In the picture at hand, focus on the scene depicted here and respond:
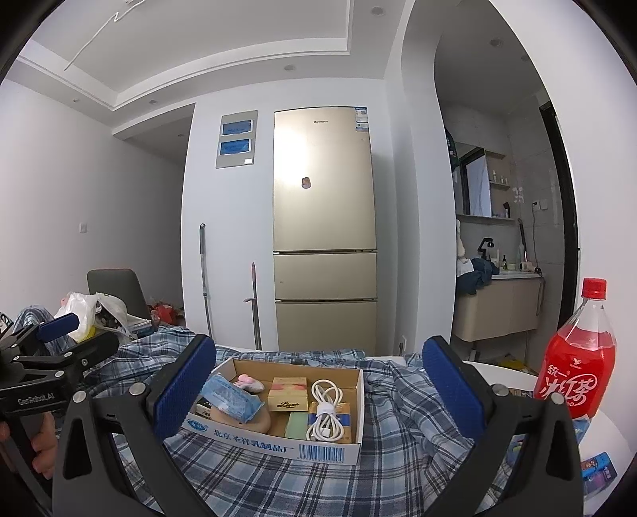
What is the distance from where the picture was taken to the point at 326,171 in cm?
119.3

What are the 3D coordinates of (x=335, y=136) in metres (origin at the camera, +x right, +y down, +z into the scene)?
(0.094, -0.689, 1.178)

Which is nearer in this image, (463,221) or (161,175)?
(463,221)

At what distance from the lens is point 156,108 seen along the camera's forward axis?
1.720 m

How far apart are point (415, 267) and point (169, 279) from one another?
10.915ft

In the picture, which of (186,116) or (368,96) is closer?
(368,96)

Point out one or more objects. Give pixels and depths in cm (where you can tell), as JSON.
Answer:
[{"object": "red drink bottle", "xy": [577, 358]}, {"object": "tan box", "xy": [289, 400], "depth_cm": 29.9}, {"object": "blue plastic-wrapped packet", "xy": [233, 398], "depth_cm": 26.4}, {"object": "shallow cardboard box", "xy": [279, 434]}, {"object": "gold three-door refrigerator", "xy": [325, 227], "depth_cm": 121.2}, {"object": "coiled white cable", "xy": [327, 410]}]

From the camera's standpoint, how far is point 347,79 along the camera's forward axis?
1636 millimetres

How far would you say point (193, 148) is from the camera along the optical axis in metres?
1.741

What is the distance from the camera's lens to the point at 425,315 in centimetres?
128.5

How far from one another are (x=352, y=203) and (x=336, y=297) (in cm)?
48.1

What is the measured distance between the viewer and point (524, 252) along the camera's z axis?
4.842 feet

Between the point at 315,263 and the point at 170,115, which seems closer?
the point at 315,263

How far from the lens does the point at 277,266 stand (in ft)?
4.072

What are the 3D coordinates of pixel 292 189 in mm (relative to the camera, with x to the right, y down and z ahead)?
(-130, -390, 1210)

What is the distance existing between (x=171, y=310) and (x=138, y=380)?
2919mm

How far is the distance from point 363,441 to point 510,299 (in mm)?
1524

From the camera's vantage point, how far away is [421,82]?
46.15 inches
